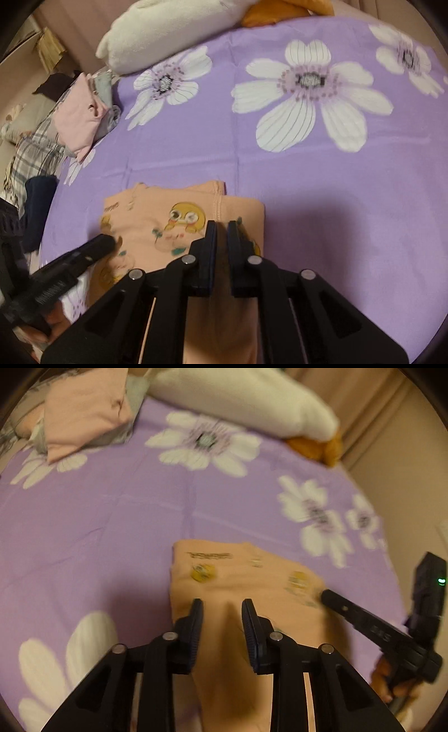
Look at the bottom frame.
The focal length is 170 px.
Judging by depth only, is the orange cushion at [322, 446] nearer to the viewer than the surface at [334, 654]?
no

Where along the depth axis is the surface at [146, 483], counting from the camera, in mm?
Roughly 205 mm.

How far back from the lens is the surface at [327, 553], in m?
That's 0.288 m.

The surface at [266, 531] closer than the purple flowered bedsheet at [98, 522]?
no

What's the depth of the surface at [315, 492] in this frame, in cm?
Somewhere near 39.8 cm.

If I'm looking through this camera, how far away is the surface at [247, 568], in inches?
Depth: 6.5 in.

